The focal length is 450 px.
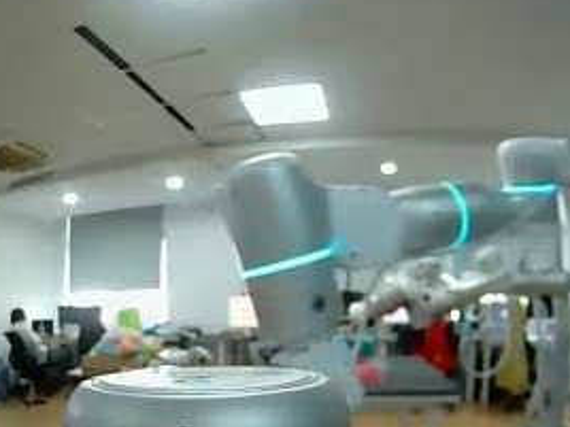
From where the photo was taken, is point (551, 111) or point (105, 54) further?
point (551, 111)

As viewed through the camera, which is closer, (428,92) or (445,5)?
(445,5)

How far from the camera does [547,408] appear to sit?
1959mm

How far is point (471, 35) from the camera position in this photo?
2.476 m

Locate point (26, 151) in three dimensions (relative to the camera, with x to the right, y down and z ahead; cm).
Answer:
(-238.5, -70.8, 377.4)

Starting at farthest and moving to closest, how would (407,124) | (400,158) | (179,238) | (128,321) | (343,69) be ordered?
(179,238), (400,158), (407,124), (343,69), (128,321)

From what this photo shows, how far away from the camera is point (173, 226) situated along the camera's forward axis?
5.286m

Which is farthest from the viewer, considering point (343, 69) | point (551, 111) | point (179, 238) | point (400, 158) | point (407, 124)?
point (179, 238)

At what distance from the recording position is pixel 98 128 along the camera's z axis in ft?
11.839

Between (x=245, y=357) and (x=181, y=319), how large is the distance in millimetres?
942

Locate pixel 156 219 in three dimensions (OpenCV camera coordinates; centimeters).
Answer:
(-153.9, 4.9, 530.8)

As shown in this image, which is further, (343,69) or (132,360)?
(343,69)

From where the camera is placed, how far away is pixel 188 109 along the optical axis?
11.518 feet

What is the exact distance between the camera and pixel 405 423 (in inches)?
96.00

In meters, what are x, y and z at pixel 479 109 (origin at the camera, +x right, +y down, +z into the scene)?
(1.612, -0.936, 3.463)

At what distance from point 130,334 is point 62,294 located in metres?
3.814

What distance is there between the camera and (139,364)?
2.154 m

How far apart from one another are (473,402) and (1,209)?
6105mm

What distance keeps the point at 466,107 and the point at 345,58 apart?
1218 mm

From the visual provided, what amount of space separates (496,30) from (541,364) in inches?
75.61

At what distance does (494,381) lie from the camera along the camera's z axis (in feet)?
14.146

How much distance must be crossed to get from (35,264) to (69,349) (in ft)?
4.282

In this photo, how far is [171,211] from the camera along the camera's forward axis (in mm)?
5325
